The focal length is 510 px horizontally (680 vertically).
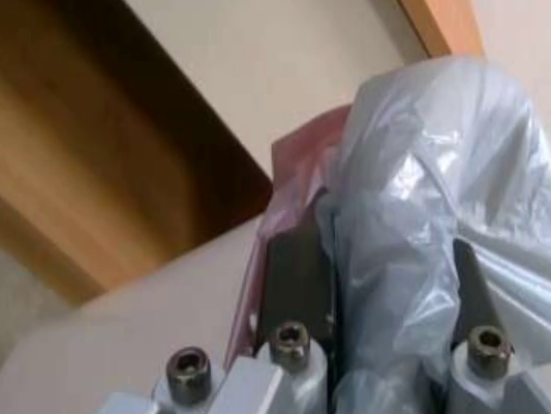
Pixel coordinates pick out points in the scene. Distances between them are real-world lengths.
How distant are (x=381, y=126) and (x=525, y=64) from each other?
663 millimetres

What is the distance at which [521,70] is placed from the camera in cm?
69.5

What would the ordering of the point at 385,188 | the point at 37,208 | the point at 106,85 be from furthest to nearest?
the point at 106,85 > the point at 37,208 > the point at 385,188

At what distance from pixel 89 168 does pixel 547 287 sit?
19.55 inches

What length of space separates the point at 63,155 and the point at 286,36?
0.289 meters

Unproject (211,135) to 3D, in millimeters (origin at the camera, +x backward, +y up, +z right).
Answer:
(-736, 76, -89)

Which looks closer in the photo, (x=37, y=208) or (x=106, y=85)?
(x=37, y=208)

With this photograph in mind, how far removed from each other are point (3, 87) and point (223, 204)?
0.270m

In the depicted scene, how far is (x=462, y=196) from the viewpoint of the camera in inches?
5.02

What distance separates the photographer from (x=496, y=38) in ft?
2.230

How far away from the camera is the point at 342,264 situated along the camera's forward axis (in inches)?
4.83

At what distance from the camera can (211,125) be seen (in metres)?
0.742

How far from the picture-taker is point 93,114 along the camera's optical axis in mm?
577

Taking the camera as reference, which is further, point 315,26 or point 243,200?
point 243,200

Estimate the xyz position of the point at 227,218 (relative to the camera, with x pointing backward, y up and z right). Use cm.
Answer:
(-66.5, -1.1, -5.9)

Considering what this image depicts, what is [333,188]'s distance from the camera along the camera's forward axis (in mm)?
137

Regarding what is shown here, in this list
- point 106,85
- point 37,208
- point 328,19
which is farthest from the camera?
point 106,85

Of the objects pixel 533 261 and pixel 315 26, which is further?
pixel 315 26

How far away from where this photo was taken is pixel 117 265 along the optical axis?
1.749ft

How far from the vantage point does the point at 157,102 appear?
0.669m

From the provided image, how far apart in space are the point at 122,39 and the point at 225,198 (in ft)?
0.640

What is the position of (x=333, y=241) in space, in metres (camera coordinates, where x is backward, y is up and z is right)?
(-0.128, -0.007, 0.015)

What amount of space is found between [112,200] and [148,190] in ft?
0.178
